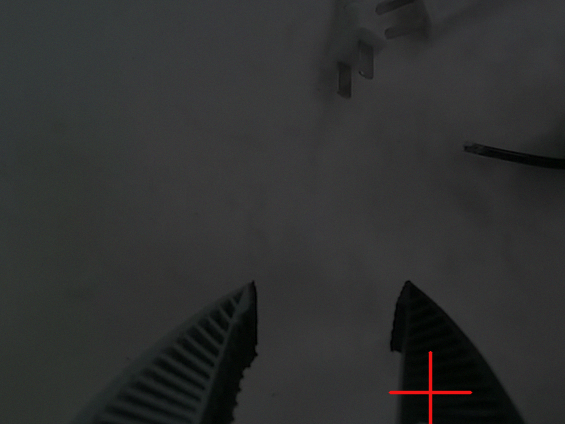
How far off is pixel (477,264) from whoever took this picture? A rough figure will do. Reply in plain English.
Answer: Along the camera's viewing axis, pixel (477,264) is 15 centimetres out.
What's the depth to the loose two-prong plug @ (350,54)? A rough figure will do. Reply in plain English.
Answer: In this image, the depth of the loose two-prong plug @ (350,54) is roughly 17 centimetres.
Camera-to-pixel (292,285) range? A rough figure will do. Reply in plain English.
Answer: The estimated depth of pixel (292,285) from the camera is 17 centimetres.
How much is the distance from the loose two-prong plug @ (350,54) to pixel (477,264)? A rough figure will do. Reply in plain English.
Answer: The actual distance between the loose two-prong plug @ (350,54) and pixel (477,264) is close to 9 centimetres.
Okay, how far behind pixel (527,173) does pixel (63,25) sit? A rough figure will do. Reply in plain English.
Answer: Taking pixel (527,173) as the reference, pixel (63,25) is farther away by 5 centimetres.
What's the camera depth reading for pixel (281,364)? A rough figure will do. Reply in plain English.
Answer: The distance from the camera to pixel (281,364) is 16 centimetres.
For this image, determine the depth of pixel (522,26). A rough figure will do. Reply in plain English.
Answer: In this image, the depth of pixel (522,26) is roughly 16 centimetres.
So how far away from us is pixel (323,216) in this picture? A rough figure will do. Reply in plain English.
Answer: From the lens, pixel (323,216) is about 17 centimetres away.
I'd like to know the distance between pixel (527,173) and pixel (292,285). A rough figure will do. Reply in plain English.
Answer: The distance from pixel (527,173) to pixel (292,285) is 9 centimetres.
